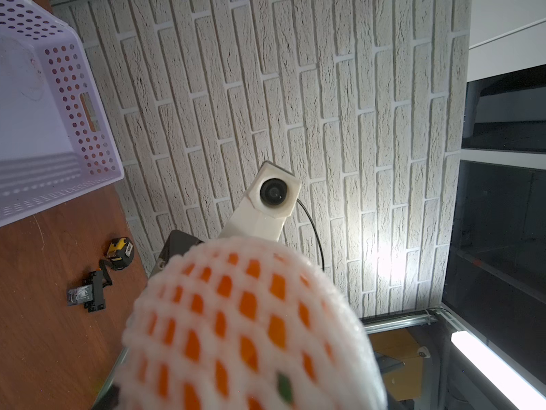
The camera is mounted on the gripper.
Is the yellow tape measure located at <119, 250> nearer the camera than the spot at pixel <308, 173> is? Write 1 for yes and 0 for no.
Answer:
1
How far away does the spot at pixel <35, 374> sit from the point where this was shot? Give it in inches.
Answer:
10.7 in
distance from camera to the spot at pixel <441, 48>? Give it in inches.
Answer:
24.1 in
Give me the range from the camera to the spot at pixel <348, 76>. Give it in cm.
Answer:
60.1 cm
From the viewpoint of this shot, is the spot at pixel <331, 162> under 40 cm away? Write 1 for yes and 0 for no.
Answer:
0
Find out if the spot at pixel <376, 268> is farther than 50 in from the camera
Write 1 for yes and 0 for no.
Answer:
0
